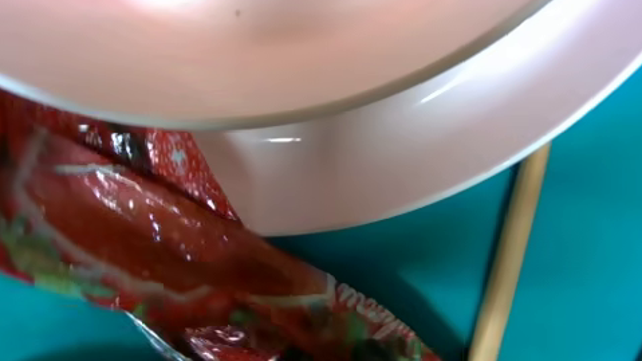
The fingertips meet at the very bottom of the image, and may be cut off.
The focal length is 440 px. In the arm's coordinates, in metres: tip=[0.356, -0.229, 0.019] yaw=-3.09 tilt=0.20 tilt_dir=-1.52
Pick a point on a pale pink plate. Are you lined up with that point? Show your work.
Pale pink plate: pixel (349, 149)
Going straight down, the gripper lands at: (331, 356)
Error right in the picture ≈ 0.003 m
Error up in the picture ≈ 0.045 m
Picture right, in the arm's axes = (cos(yaw), sin(yaw)) = (cos(-3.09), sin(-3.09)) = (-0.999, -0.052)
Picture up, in the arm's axes = (-sin(yaw), cos(yaw)) = (0.052, -0.999)
Move = error right × picture right + error up × picture up = 0.003 × (-0.999, -0.052) + 0.045 × (0.052, -0.999) = (-0.001, -0.045) m
Goal = tip + move = (0.356, -0.229) + (-0.001, -0.045) = (0.355, -0.274) m
Distance to move = √((-0.001)² + (-0.045)²) = 0.045 m
Lined up (within 0.02 m)? 0.045 ≥ 0.02, so no
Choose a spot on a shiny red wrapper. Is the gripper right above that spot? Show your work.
Shiny red wrapper: pixel (161, 236)
Going straight down, the gripper lands at: (331, 356)
Error right in the picture ≈ -0.037 m
Error up in the picture ≈ 0.026 m
Picture right, in the arm's axes = (cos(yaw), sin(yaw)) = (cos(-3.09), sin(-3.09)) = (-0.999, -0.052)
Picture up, in the arm's axes = (-sin(yaw), cos(yaw)) = (0.052, -0.999)
Move = error right × picture right + error up × picture up = -0.037 × (-0.999, -0.052) + 0.026 × (0.052, -0.999) = (0.038, -0.024) m
Goal = tip + move = (0.356, -0.229) + (0.038, -0.024) = (0.394, -0.253) m
Distance to move = √(0.038² + (-0.024)²) = 0.045 m
Lined up (within 0.02 m)? 0.045 ≥ 0.02, so no
